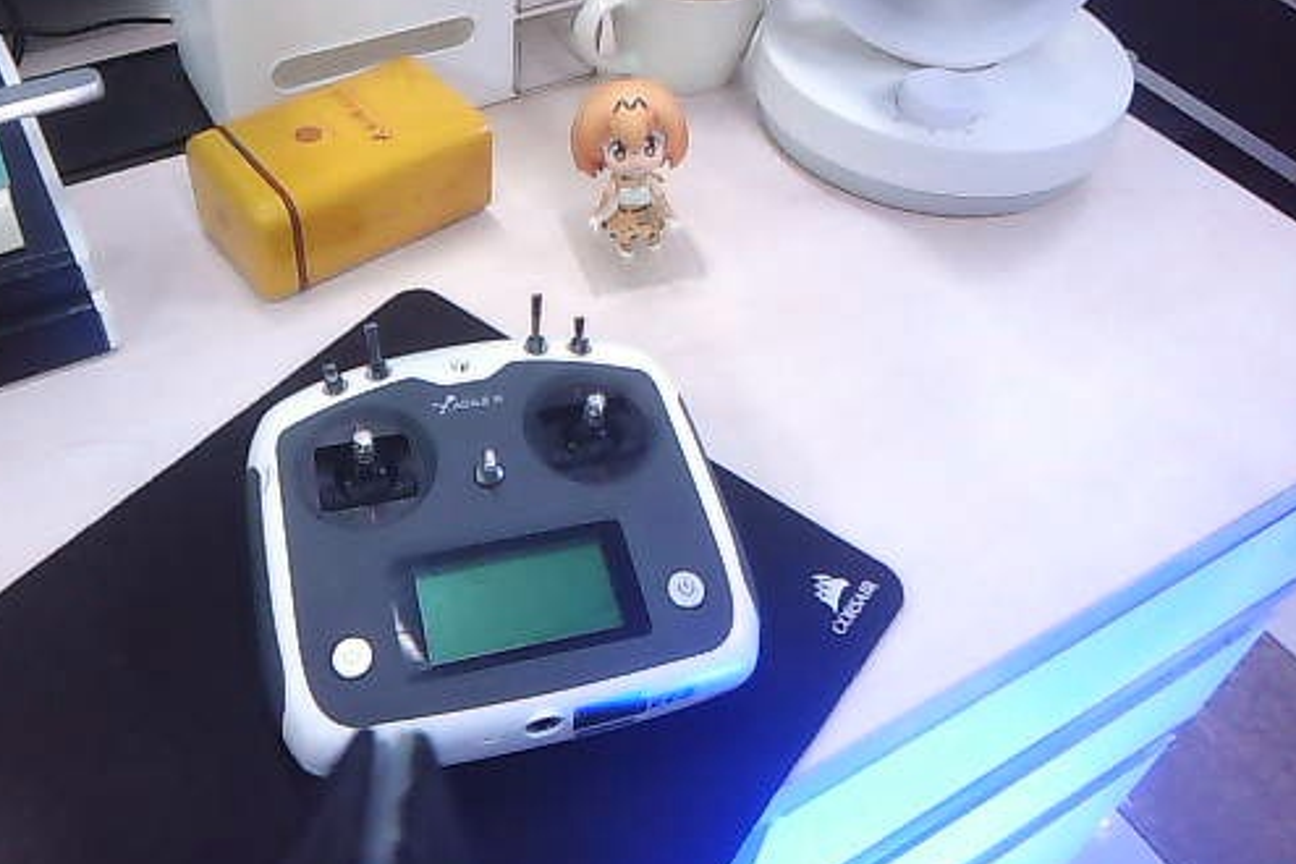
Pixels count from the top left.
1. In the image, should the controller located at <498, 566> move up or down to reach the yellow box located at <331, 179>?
up
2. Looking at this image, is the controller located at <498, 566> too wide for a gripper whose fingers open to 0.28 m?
no
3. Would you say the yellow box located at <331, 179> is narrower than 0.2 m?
yes
